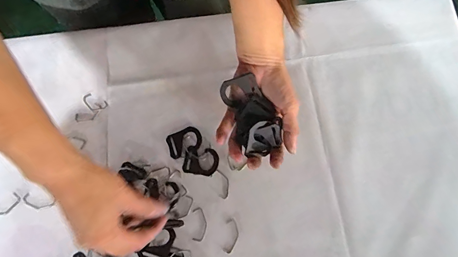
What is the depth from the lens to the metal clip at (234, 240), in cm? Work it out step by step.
Opposite edges: (233, 218), (228, 254)
Real size parallel to the image plane ≈ 4.4 cm
Size in the image = √((233 − 228)² + (254 − 218)²) = 36 px
Focal length ≈ 320 px
Depth = focal length × real size / size in the image = 320 × 4.4 / 36 = 39.1 cm
